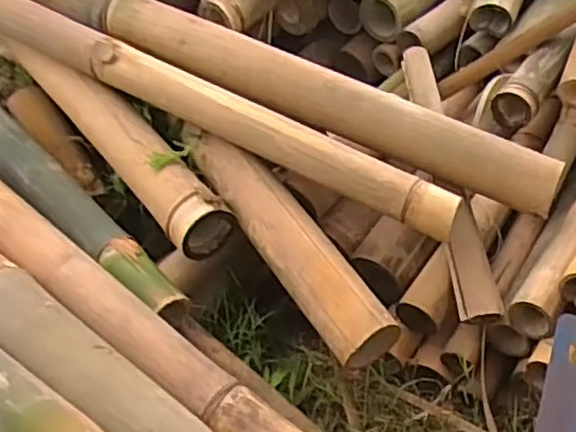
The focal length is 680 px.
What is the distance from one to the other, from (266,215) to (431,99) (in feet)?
0.866

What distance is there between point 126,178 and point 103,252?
0.091m

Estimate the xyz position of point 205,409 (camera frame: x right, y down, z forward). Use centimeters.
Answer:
(-6.8, 16.6, 59.5)

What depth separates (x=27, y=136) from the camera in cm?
86.8

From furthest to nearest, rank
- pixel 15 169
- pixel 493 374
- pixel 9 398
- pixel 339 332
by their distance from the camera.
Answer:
1. pixel 15 169
2. pixel 493 374
3. pixel 339 332
4. pixel 9 398

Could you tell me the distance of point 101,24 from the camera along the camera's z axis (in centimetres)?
84.5

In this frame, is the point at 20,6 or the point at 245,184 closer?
the point at 245,184

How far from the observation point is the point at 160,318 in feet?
2.219

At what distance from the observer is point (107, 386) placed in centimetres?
58.9

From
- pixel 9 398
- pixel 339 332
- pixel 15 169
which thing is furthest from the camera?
pixel 15 169

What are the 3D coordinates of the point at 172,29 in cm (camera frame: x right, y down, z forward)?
(-12.5, -20.8, 80.7)

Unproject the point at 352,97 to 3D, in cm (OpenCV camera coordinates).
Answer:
(7.3, -12.9, 75.3)

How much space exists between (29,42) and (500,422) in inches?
27.53

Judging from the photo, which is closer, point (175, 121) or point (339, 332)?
point (339, 332)

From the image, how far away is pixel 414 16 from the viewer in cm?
96.2

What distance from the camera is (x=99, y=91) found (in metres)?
0.822

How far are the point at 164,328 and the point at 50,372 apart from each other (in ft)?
0.363

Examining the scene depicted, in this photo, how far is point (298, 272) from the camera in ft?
2.214

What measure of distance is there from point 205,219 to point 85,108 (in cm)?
20.3

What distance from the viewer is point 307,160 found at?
2.370ft

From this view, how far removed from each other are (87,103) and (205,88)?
0.142 m

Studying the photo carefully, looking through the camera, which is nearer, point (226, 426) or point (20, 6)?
point (226, 426)

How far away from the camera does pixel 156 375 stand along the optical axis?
609 millimetres
